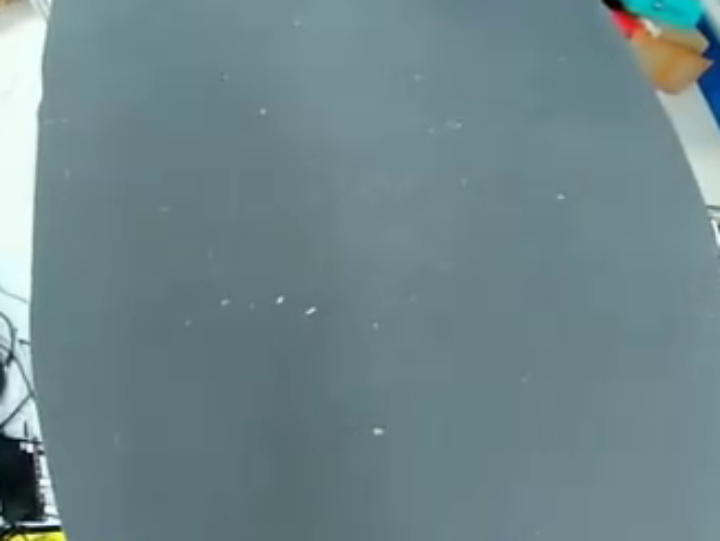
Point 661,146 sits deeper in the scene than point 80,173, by 124 millimetres.
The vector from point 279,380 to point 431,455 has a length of 123 millimetres.
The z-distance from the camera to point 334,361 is 321 millimetres.
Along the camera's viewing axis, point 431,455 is 313 millimetres out.
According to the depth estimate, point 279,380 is 310 millimetres from the camera.
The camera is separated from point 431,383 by 328 millimetres.
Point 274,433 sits 299 millimetres from the camera.
